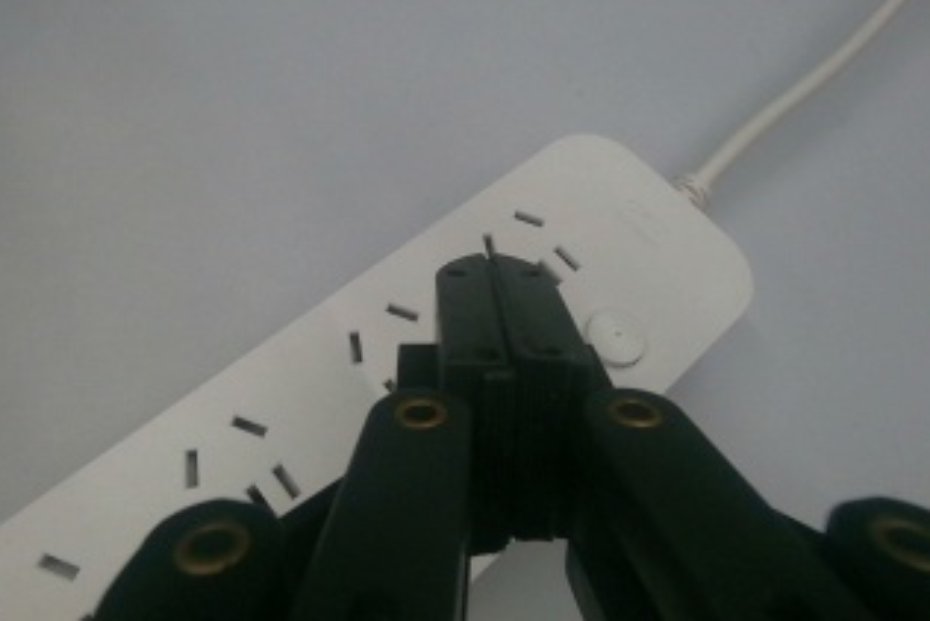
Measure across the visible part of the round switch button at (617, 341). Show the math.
True size ≈ 1.4 cm
Endpoints: (596, 312), (633, 362)
Size in the image = √((633 − 596)² + (362 − 312)²) = 62 px
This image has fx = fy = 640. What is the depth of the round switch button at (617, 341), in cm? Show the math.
Depth = focal length × true size / size in the image = 640 × 1.4 / 62 = 14.5 cm
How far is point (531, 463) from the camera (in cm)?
7.4
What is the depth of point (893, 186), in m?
0.22
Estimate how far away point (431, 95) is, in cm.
22.3
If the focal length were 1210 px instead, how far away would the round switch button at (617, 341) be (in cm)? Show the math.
Depth = focal length × true size / size in the image = 1210 × 1.4 / 62 = 27.3 cm
